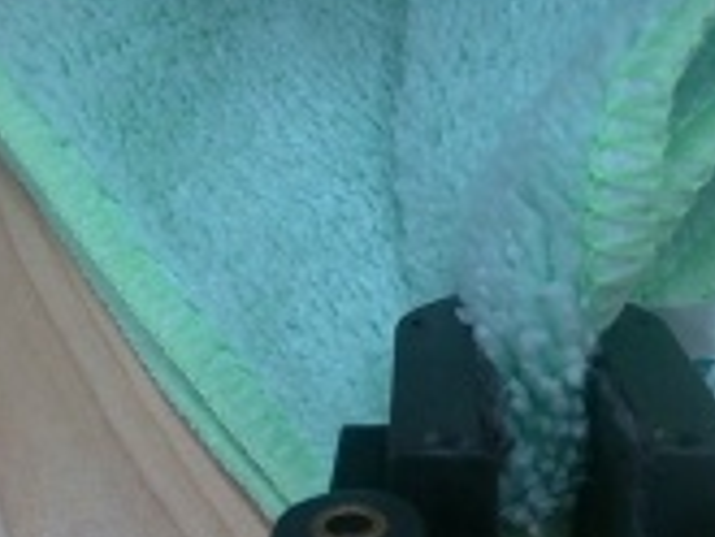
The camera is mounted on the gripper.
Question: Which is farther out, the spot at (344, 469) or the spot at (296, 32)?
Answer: The spot at (296, 32).

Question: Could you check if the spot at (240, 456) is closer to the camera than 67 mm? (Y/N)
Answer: N.

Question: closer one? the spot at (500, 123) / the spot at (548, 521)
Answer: The spot at (548, 521).

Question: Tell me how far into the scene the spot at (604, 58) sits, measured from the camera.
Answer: 89 mm.

